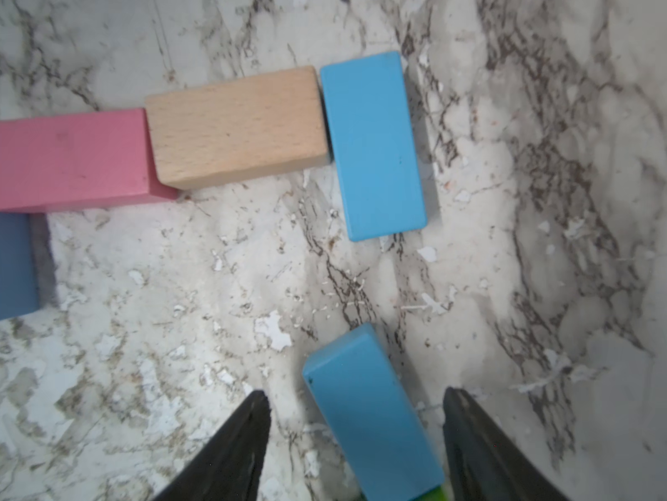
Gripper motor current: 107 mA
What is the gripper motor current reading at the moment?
The gripper motor current reads 107 mA.
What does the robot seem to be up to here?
It seems to be picking up or placing a block, perhaps to add to a row of others.
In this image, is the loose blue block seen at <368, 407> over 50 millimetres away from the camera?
yep
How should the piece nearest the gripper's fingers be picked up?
Line the fingers up with its two long sides and close them gently so it doesn't twist or slip.
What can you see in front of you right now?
I can see a pink block, a plain wooden block, some blue blocks, a bit of something green, and two dark gripper fingers over a marbled surface.
